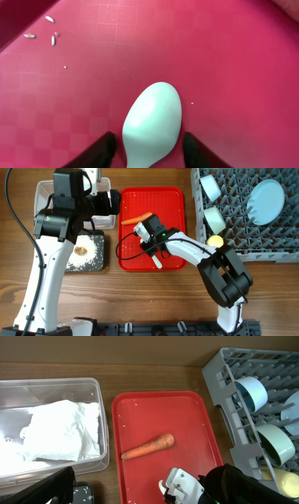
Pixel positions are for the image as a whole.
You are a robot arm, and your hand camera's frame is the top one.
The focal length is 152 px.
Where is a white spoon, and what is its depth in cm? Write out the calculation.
Pixel: (152, 124)
Edges: (123, 125), (180, 125)
Span in the image = 180 - 123 = 57 px
Physical span ≈ 3.6 cm
Depth = focal length · physical span / span in the image = 152 · 3.6 / 57 = 9.6 cm
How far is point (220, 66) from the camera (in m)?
0.097
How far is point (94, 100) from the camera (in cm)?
10.0
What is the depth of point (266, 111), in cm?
9.6
